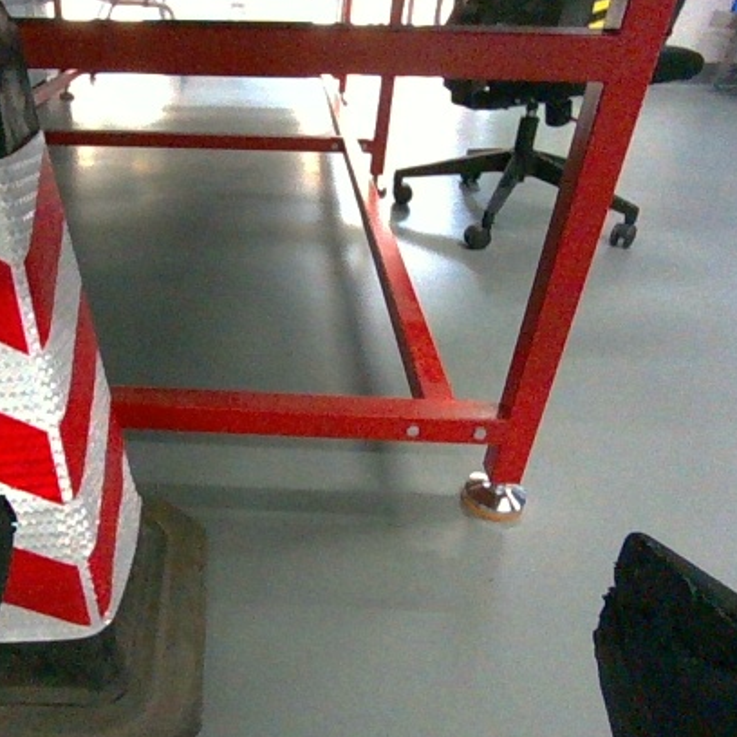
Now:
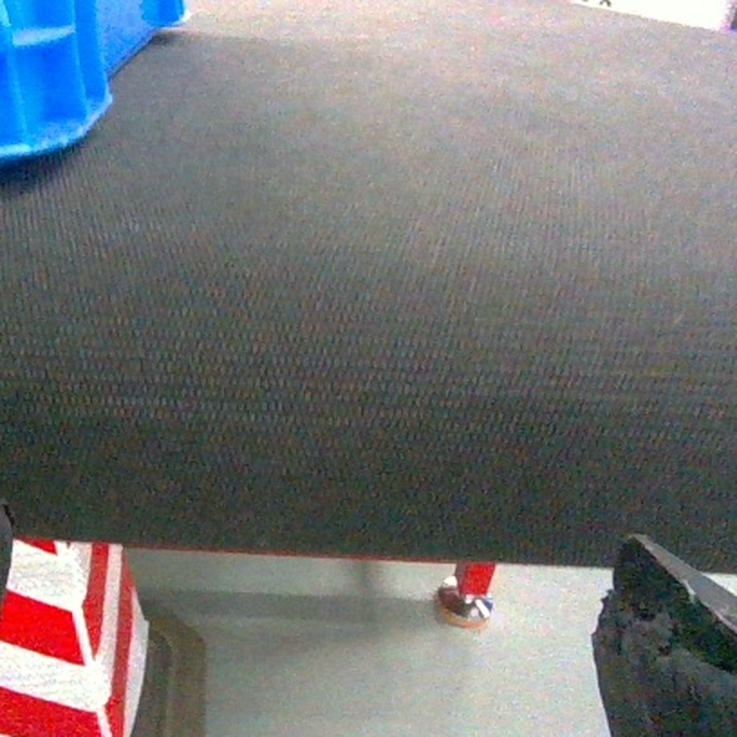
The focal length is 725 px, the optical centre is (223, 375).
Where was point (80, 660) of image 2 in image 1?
[56, 496]
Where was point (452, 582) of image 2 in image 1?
[480, 475]
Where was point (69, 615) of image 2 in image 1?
[43, 436]
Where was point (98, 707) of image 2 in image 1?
[79, 559]
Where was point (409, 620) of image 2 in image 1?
[430, 513]
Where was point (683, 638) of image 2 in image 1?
on the gripper
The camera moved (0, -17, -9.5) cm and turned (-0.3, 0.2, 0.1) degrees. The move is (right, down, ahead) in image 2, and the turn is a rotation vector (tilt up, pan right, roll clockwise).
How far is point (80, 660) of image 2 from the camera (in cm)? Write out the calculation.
Same point in image 1: (56, 496)
Lens distortion: small
With the camera's turn undone = (56, 496) rotated by (0.3, -0.2, -0.1) degrees = (54, 492)
Disparity in y = 492 - 660 = -168 px
Pixels from centre = 492 - 375 = 117 px
Depth = (focal length * move down - pixels from centre * move ahead) / disparity = (725 * (-17) - 117 * (-9.5)) / (-168) = (-12325 - (-1111.5)) / (-168) = -11213.5 / (-168) = 66.7 cm
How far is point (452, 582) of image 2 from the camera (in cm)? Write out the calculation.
Same point in image 1: (480, 475)
Lens distortion: small
With the camera's turn undone = (480, 475) rotated by (0.3, -0.2, -0.1) degrees = (477, 471)
Disparity in y = 471 - 582 = -111 px
Pixels from centre = 471 - 375 = 96 px
Depth = (focal length * move down - pixels from centre * move ahead) / disparity = (725 * (-17) - 96 * (-9.5)) / (-111) = (-12325 - (-912)) / (-111) = -11413 / (-111) = 102.8 cm
